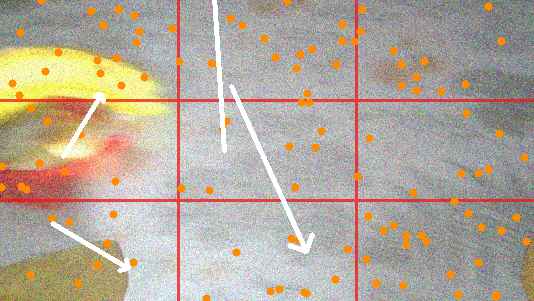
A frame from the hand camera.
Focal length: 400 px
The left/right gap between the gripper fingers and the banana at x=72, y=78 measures one hundred ninety-four millimetres left.
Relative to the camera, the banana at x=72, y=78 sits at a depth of three hundred twelve millimetres.
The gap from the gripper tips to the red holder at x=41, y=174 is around two hundred fifty-one millimetres.
